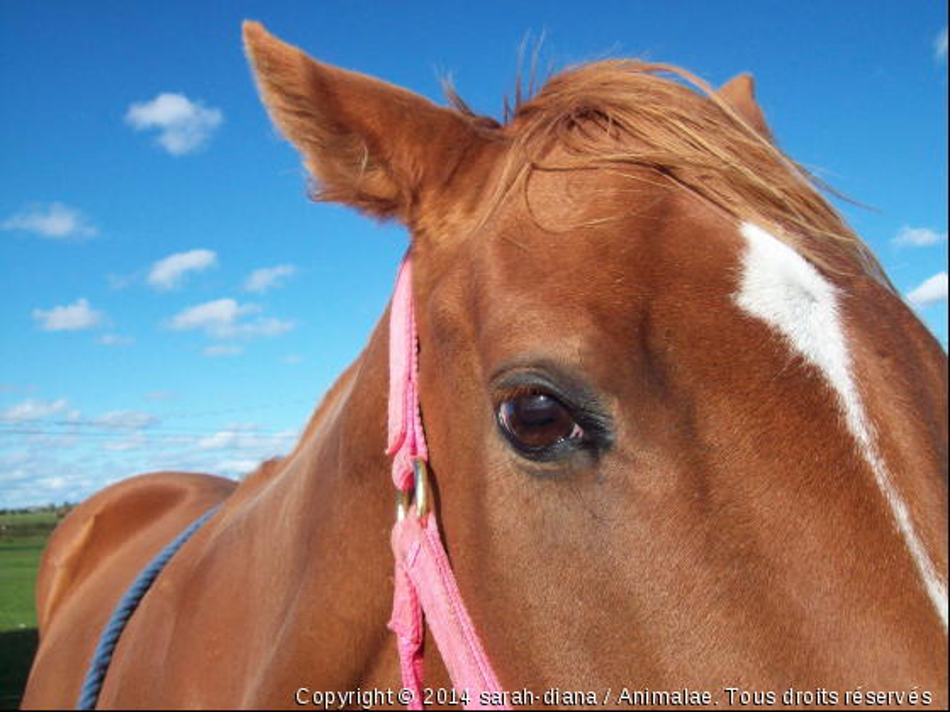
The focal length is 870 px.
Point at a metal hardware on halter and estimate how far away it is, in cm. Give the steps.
Location: (418, 492)
Edges: (401, 521), (424, 461)
Apparent size = sqrt((424 - 401)^2 + (521 - 461)^2) = 64 px
True size: about 4.5 cm
Distance = focal length * true size / apparent size = 870 * 4.5 / 64 = 61.2 cm
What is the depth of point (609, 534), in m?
0.519
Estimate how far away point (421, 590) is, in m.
0.609
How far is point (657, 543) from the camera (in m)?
0.507
